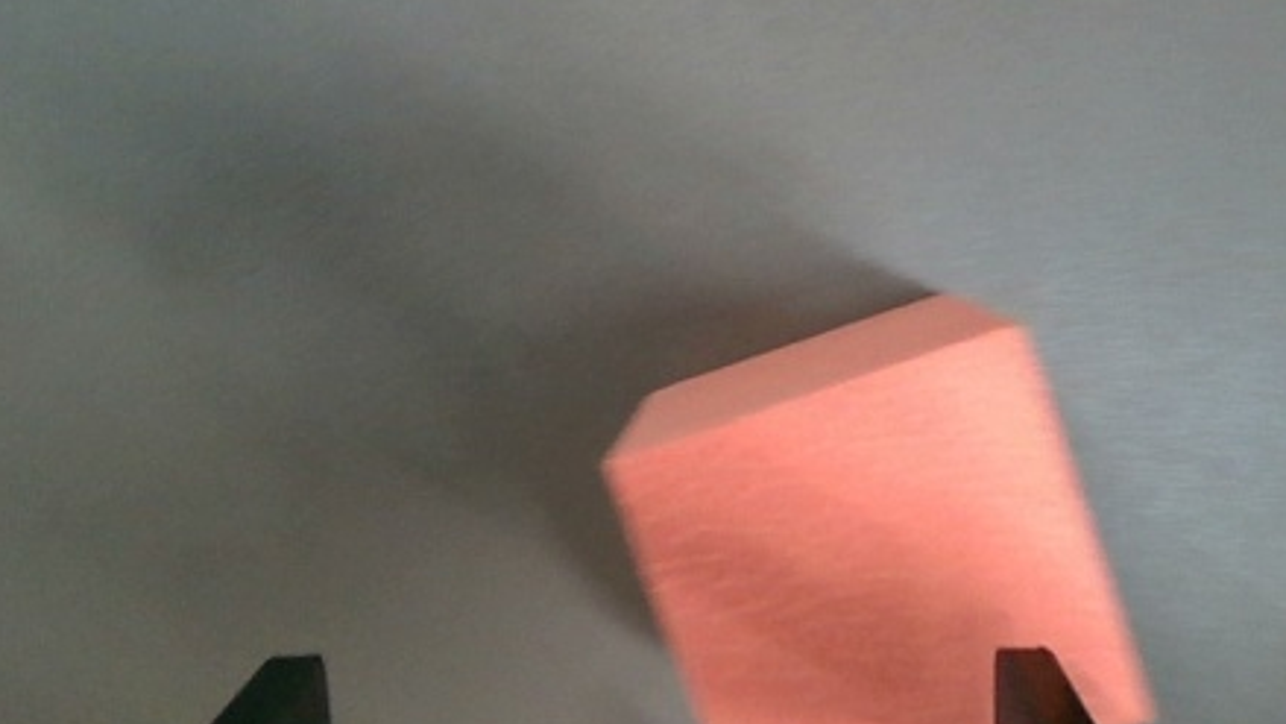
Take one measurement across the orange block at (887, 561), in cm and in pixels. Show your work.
Physical size ≈ 5.7 cm
Edges: (670, 635), (1080, 496)
Size in pixels = sqrt((1080 - 670)^2 + (635 - 496)^2) = 433 px
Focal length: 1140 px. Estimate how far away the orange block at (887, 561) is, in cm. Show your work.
Depth = focal length * physical size / size in pixels = 1140 * 5.7 / 433 = 15.0 cm
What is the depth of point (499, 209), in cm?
21.2
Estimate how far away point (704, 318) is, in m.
0.213
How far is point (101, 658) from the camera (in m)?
0.215
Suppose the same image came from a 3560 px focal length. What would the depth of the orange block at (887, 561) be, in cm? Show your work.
Depth = focal length * physical size / size in pixels = 3560 * 5.7 / 433 = 46.9 cm
